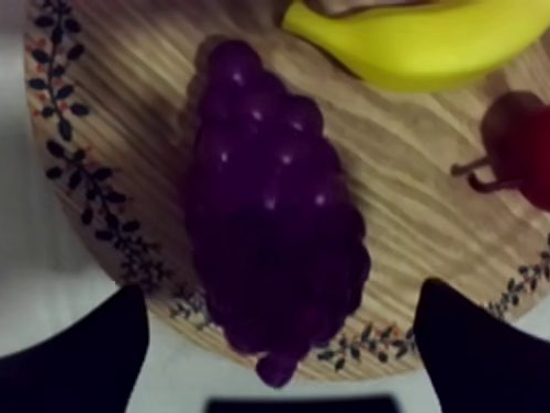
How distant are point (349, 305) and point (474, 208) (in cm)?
9.2

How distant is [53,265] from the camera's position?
0.191m

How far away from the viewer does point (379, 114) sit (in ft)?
0.592

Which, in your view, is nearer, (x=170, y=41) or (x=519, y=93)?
(x=170, y=41)

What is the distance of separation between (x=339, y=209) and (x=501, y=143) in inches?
4.12

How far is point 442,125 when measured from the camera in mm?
185

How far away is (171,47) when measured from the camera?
159 mm

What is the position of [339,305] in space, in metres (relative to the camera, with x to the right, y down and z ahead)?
(0.024, 0.037, 0.153)

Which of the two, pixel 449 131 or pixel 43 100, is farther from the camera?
pixel 449 131

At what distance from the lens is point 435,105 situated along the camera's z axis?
182mm

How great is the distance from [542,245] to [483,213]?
0.165 feet

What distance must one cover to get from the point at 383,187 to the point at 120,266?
0.410 ft

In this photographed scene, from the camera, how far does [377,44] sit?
0.145m

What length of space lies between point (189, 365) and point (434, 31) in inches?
7.91

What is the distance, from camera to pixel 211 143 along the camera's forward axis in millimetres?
138

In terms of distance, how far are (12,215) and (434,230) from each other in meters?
0.209

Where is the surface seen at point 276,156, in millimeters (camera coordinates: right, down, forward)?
(0, -16, 138)

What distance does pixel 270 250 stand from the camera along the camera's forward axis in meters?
0.141

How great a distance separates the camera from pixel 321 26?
14.9 centimetres

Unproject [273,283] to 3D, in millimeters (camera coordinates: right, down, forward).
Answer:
(0, 26, 142)
